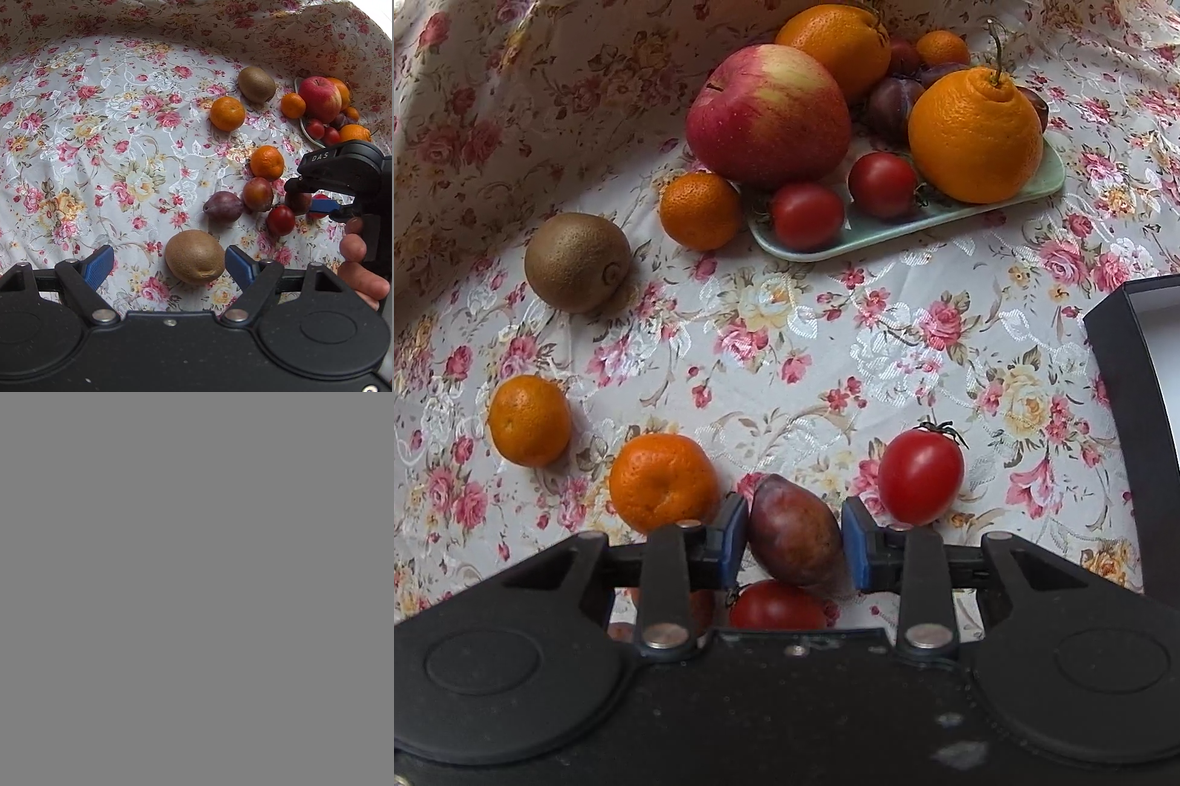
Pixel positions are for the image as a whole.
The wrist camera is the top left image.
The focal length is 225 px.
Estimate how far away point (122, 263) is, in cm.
20.8
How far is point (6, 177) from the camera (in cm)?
19.7
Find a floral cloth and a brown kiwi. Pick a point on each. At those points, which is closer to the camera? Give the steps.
Floral cloth: pixel (63, 150), depth ≈ 21.9 cm
Brown kiwi: pixel (195, 256), depth ≈ 18.4 cm
Comparison: 18.4 < 21.9
Closer to the camera: brown kiwi
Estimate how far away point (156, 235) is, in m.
0.222
